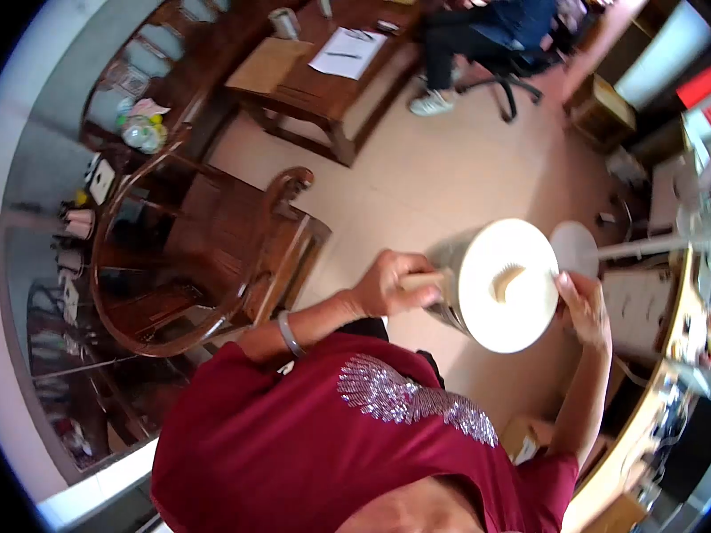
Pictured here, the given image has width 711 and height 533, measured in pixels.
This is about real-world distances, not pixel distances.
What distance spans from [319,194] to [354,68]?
0.65 m

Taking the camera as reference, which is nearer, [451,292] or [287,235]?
[451,292]

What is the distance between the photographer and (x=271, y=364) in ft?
1.03

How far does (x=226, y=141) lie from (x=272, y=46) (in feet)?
2.38

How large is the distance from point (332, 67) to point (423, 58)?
589 millimetres

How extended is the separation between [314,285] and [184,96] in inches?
55.41

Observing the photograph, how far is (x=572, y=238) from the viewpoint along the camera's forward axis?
3.849ft

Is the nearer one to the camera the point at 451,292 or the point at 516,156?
the point at 451,292

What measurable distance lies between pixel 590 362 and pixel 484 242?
22.1 centimetres

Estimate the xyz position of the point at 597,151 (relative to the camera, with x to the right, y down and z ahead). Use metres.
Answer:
(1.498, -0.717, 1.077)

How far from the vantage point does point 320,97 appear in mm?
899

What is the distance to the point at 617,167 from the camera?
3.400 ft

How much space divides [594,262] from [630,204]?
20.11 inches

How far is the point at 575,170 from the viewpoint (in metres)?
1.16

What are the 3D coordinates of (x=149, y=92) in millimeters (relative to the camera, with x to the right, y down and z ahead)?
(-1356, -1094, 1096)

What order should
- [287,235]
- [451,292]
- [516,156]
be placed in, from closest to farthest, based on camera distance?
[451,292] < [287,235] < [516,156]

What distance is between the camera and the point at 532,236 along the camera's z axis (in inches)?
10.77

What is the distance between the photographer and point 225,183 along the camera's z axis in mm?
1040

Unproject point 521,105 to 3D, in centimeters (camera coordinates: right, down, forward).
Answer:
(96.2, -95.3, 117.3)

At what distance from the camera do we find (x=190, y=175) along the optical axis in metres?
1.03

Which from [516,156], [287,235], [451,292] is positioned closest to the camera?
[451,292]

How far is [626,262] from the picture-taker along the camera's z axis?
3.149 feet
